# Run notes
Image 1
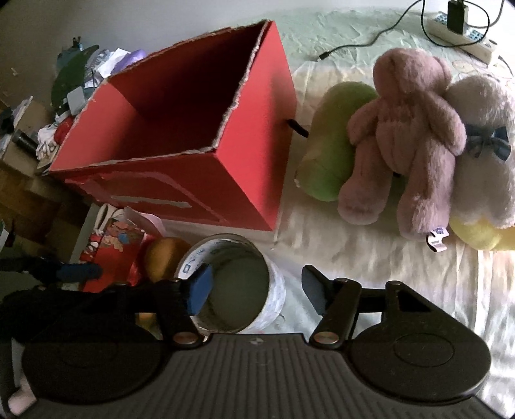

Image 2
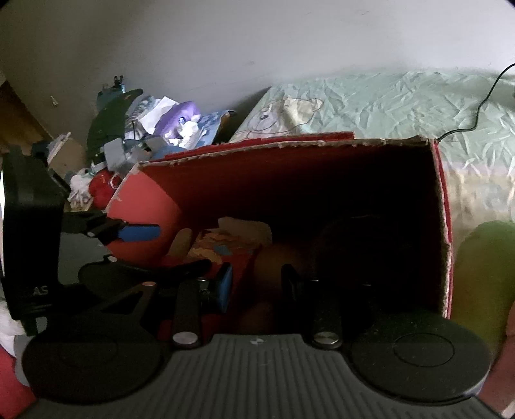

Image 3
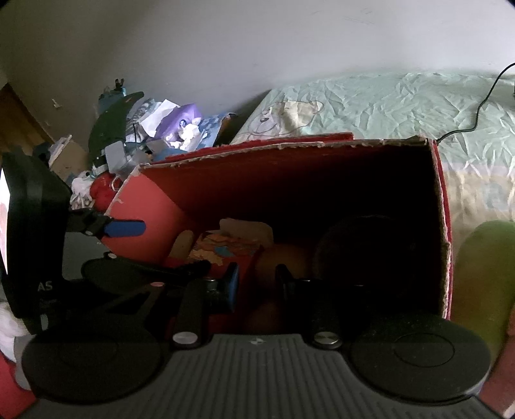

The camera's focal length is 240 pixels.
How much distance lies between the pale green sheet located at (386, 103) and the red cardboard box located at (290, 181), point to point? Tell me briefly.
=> It comes to 31 cm.
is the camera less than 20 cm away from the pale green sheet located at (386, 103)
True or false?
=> False
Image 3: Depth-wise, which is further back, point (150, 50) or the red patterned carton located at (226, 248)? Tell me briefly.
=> It would be point (150, 50).
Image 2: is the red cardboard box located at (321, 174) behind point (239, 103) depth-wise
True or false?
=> False
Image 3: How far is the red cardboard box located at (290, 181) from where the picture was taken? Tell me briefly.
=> The camera is 19 cm from the red cardboard box located at (290, 181).
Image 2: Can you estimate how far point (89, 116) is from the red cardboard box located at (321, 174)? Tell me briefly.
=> It comes to 146 cm.
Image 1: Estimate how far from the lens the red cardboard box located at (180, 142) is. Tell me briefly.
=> The depth is 34 cm.
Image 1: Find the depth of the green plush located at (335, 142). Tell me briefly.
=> The camera is 19 cm from the green plush located at (335, 142).
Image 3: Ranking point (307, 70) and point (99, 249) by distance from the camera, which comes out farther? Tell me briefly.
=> Point (307, 70) sits farther back.
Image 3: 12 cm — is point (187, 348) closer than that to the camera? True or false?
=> True
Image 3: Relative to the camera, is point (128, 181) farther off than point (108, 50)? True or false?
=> False
